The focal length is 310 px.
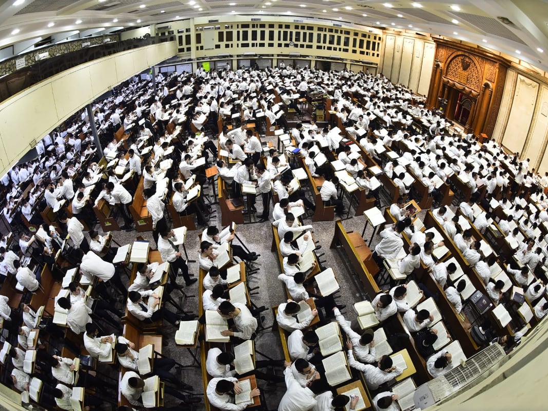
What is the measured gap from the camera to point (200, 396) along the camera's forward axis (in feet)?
16.9

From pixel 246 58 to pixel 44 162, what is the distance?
817 inches

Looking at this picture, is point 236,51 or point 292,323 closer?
point 292,323

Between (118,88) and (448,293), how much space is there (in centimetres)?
2761

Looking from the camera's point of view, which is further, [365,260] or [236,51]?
[236,51]

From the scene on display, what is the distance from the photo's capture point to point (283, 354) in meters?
5.70

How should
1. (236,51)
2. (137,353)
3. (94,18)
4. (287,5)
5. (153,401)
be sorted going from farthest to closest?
(236,51) > (287,5) > (94,18) > (137,353) > (153,401)

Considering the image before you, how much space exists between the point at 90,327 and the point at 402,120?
1540 centimetres

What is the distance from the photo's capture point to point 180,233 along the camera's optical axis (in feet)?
22.1

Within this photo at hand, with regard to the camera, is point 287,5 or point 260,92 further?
point 260,92

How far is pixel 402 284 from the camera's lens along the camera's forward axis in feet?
21.1

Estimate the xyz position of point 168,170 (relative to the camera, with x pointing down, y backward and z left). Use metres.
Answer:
(-1.14, -9.92, 3.39)

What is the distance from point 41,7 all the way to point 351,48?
89.3ft

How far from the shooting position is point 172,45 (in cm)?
2469

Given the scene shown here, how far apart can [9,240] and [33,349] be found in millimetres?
5262

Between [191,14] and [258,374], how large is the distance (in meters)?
17.8

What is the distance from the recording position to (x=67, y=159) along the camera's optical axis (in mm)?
13743

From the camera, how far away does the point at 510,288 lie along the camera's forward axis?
246 inches

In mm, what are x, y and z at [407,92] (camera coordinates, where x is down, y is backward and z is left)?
(-8453, -22956, -9992)

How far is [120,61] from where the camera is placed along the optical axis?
14.9m

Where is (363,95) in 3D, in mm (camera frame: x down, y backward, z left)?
(-7116, -19881, -5789)

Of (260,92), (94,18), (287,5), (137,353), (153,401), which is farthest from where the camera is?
(260,92)

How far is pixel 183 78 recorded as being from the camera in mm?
24453
